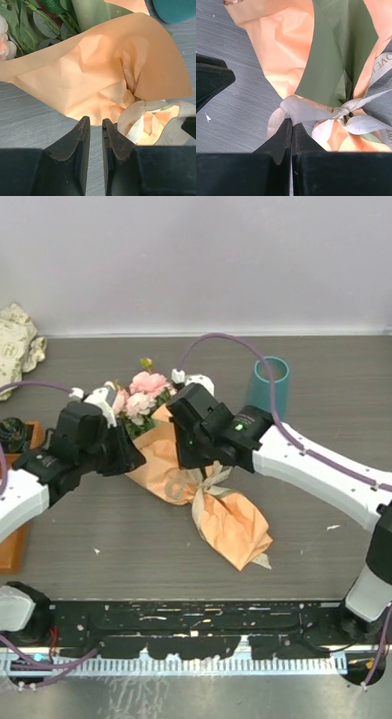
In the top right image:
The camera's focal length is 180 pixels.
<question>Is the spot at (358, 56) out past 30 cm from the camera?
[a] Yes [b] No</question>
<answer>[b]</answer>
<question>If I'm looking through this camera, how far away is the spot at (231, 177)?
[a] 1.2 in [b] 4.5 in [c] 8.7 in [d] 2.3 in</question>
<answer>[a]</answer>
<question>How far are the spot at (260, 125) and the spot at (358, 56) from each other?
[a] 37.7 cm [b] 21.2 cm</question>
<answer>[b]</answer>
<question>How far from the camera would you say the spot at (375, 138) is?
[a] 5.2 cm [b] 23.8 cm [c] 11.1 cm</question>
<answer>[b]</answer>
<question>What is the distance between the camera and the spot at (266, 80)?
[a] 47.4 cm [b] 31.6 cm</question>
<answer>[b]</answer>
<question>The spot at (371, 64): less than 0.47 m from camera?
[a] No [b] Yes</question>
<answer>[b]</answer>
